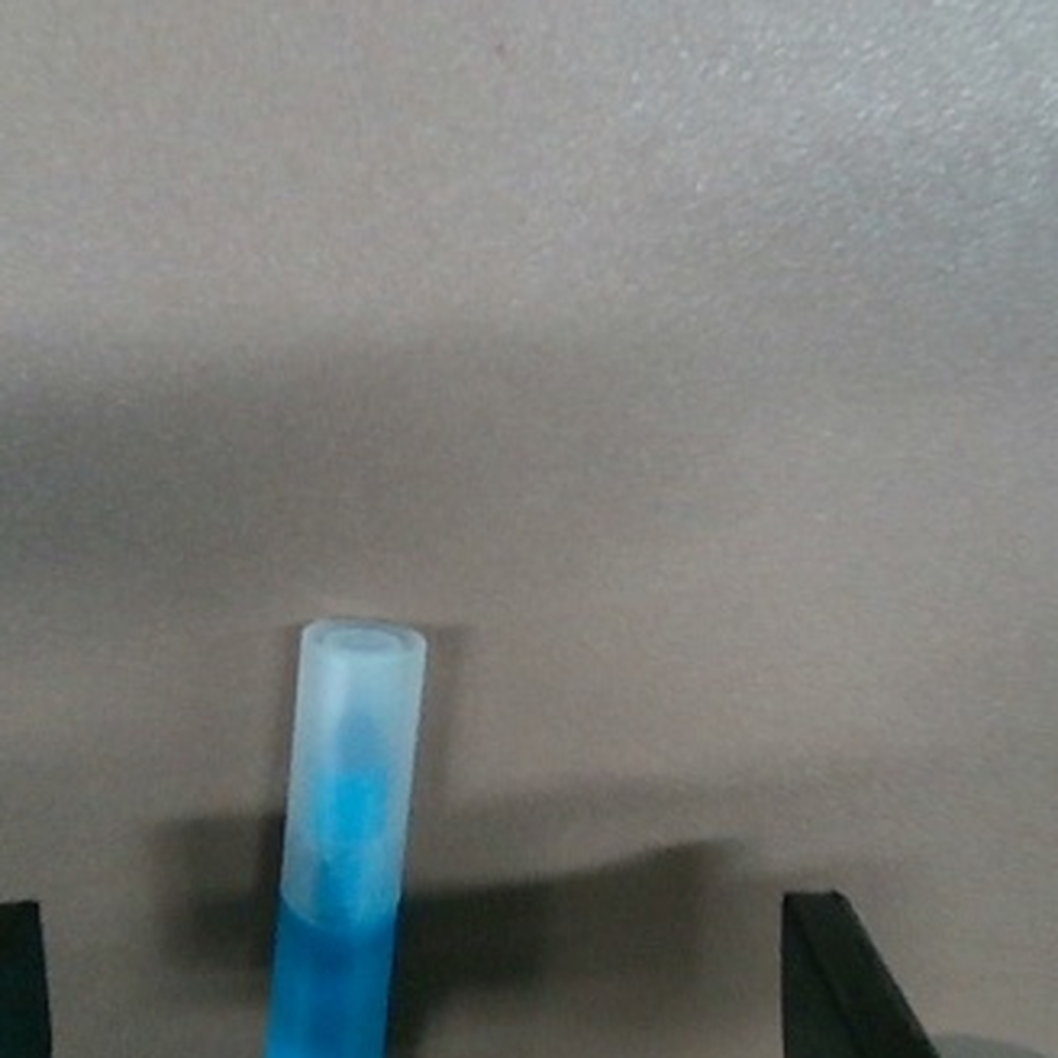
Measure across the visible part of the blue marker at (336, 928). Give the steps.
Real size ≈ 1.4 cm
Endpoints: (279, 923), (391, 934)
Size in the image = √((391 - 279)² + (934 - 923)²) = 113 px
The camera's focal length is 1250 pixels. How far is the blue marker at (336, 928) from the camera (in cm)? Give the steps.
Depth = focal length · real size / size in the image = 1250 · 1.4 / 113 = 15.5 cm
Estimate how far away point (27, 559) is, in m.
0.157
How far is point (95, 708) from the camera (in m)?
0.160
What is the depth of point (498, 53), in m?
0.147
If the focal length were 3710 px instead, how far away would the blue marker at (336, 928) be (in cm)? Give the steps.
Depth = focal length · real size / size in the image = 3710 · 1.4 / 113 = 46.0 cm
